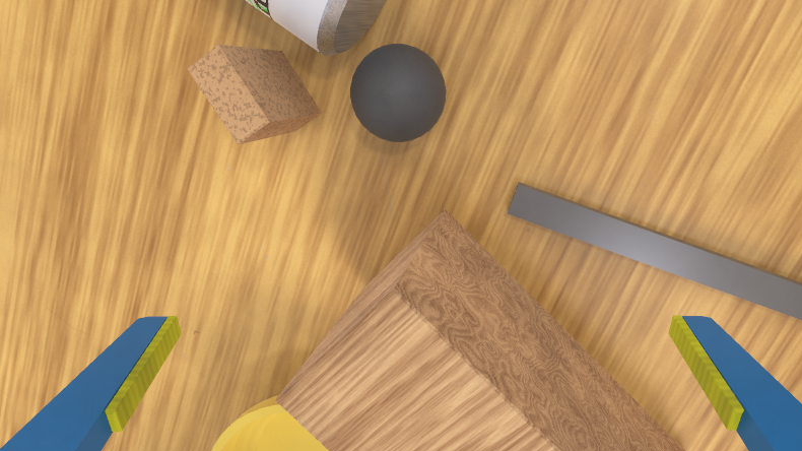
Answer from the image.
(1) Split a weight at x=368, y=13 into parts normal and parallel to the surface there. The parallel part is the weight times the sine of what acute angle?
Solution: ~90°.
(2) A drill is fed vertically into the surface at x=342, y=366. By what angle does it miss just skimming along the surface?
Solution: ~90°.
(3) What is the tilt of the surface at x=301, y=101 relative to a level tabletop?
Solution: ~90°.
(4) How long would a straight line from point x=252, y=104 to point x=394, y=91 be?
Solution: ~5.3 centimetres.
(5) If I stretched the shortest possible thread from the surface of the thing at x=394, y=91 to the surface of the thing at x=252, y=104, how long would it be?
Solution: ~2.2 centimetres.
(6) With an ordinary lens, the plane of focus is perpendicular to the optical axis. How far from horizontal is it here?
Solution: ~19°.
